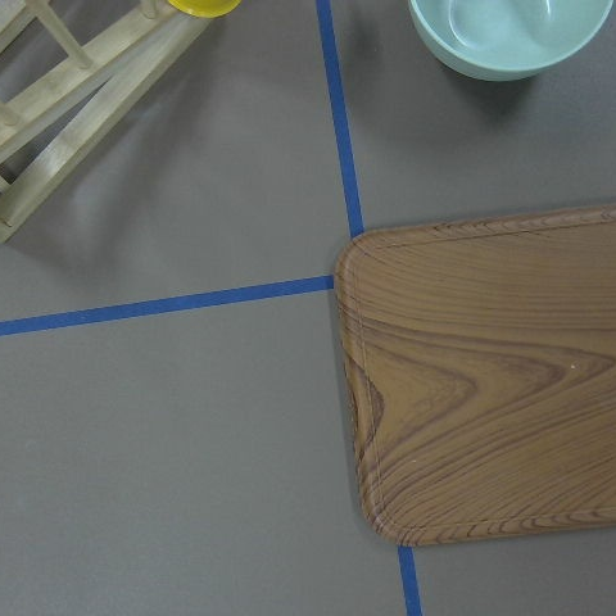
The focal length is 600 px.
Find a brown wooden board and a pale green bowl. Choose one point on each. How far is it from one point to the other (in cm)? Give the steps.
Brown wooden board: at (525, 349), depth ≈ 40.8 cm
Pale green bowl: at (488, 39), depth ≈ 43.0 cm
Difference across the image ≈ 22.4 cm
Depth difference = 43.0 - 40.8 = 2.2 cm
Distance = √(difference across the image² + depth difference²) = √(22.4² + 2.2²) = 22.5 cm
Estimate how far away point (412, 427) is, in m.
0.407
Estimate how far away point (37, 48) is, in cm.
44.7
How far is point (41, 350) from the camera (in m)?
0.429
